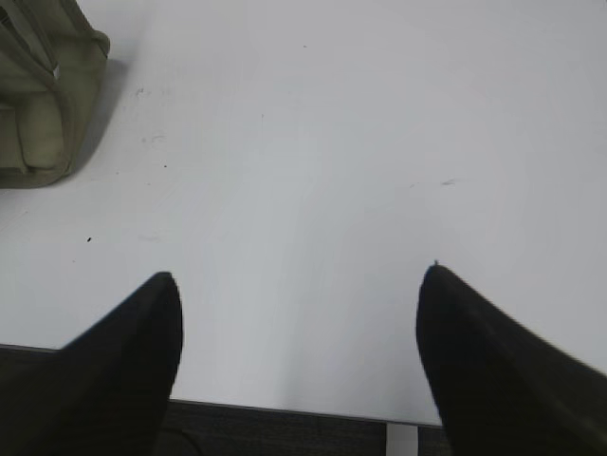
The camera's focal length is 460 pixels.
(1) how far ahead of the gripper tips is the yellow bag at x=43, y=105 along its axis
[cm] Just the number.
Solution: 26.8
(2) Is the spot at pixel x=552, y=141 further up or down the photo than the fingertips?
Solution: up
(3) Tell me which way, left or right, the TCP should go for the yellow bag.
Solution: left
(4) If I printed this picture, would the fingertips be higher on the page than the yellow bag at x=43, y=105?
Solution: no
